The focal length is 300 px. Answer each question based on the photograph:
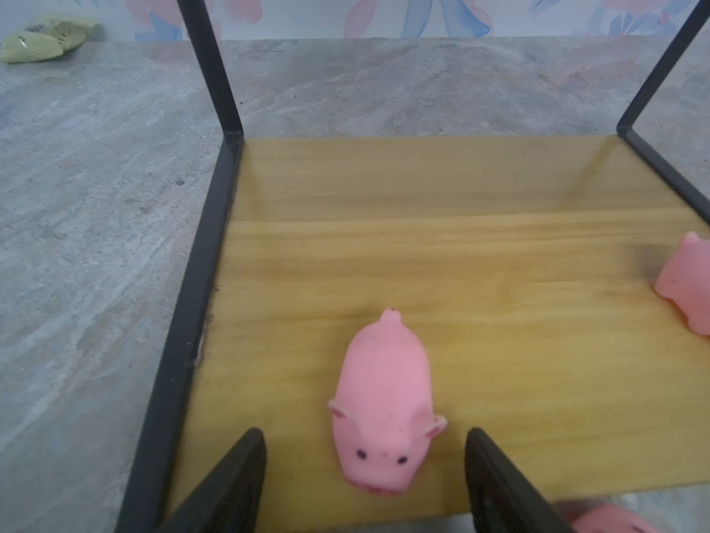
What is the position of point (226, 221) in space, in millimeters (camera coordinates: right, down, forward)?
(-68, -22, 161)

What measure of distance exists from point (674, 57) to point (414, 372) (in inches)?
10.20

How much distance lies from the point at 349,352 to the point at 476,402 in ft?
0.17

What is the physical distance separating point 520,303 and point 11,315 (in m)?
0.23

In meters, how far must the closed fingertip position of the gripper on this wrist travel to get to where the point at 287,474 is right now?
0.03

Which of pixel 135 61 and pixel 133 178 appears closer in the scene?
pixel 133 178

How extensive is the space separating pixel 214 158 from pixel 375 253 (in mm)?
138

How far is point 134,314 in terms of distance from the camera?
14.2 centimetres

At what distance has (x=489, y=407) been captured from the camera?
0.11 meters

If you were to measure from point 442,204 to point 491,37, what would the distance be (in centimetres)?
31.2

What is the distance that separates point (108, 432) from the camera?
4.45 inches

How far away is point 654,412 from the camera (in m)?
0.11

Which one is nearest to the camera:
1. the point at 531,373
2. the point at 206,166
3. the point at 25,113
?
the point at 531,373

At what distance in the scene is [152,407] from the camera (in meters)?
0.10

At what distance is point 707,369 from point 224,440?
0.19 metres

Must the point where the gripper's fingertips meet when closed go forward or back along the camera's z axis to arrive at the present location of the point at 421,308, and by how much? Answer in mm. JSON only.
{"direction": "forward", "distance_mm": 39}

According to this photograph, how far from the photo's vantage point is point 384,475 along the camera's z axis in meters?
0.08

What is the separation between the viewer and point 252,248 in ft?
0.49

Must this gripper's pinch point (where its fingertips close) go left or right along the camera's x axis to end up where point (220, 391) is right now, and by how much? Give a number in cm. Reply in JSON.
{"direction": "left", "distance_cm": 5.2}

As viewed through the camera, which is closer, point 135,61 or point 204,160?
point 204,160

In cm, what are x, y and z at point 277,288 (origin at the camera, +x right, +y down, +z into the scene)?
(-3.5, 1.0, 13.7)

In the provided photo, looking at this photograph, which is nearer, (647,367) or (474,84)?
(647,367)

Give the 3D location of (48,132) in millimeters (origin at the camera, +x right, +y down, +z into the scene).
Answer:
(-221, -91, 226)

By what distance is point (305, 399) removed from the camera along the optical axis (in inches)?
4.32

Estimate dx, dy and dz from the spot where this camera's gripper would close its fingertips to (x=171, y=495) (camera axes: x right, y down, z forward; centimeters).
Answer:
(-5.9, 1.3, 0.0)

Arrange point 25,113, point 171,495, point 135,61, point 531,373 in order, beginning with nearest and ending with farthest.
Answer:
point 171,495 → point 531,373 → point 25,113 → point 135,61

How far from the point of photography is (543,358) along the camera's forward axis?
11.9 centimetres
